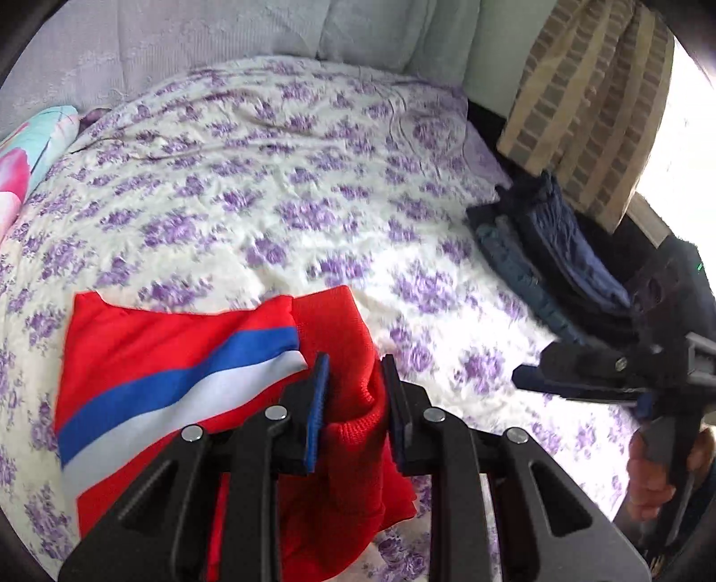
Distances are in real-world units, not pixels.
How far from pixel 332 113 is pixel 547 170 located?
394 mm

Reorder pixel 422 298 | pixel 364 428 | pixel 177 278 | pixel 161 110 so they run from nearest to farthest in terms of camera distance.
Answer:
pixel 364 428 < pixel 177 278 < pixel 422 298 < pixel 161 110

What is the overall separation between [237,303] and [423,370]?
0.514ft

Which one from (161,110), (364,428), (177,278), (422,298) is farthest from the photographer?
(161,110)

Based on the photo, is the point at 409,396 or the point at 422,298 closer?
the point at 409,396

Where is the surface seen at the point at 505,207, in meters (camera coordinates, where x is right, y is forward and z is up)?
(0.212, 0.329, 0.121)

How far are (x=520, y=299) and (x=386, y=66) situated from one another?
0.641m

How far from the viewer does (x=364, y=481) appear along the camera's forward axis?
8.8 cm

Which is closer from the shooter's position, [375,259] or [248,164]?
[375,259]

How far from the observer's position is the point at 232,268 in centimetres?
22.7

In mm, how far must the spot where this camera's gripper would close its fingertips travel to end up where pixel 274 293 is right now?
119

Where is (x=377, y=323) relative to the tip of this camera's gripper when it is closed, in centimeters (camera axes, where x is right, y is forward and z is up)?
(1.9, 9.5, 1.1)

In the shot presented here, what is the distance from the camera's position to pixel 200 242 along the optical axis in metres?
0.236

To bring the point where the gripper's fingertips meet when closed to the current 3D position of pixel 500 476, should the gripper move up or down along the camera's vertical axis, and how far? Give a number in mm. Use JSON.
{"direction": "down", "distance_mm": 17}

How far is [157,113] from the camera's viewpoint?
33.2 cm

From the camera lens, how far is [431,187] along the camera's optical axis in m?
0.437

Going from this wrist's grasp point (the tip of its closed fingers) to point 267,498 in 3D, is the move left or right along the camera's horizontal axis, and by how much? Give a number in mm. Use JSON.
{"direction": "left", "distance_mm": 20}

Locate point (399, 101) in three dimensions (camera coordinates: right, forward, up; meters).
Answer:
(0.094, 0.467, 0.403)

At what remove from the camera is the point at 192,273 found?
21.1 cm

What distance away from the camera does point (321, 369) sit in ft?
0.352

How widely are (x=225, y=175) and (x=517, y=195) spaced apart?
40.3cm

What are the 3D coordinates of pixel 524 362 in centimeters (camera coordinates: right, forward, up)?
(17.1, 23.3, -6.8)

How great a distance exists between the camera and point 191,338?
156mm

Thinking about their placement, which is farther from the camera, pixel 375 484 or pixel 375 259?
pixel 375 259

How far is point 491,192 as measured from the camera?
51.2 cm

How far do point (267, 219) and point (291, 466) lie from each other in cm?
26.6

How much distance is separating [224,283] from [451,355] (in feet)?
0.666
